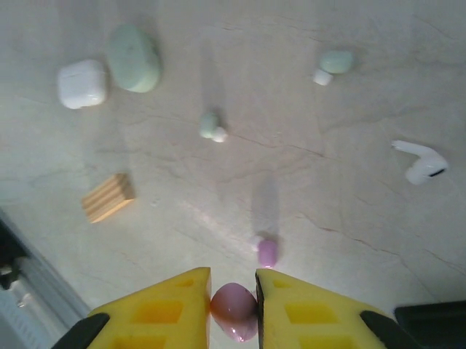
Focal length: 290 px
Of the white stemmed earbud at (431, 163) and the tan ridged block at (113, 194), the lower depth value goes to the white stemmed earbud.
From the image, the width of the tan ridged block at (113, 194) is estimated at 3.1 cm.
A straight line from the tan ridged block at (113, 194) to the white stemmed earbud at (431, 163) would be 25.9 cm long.
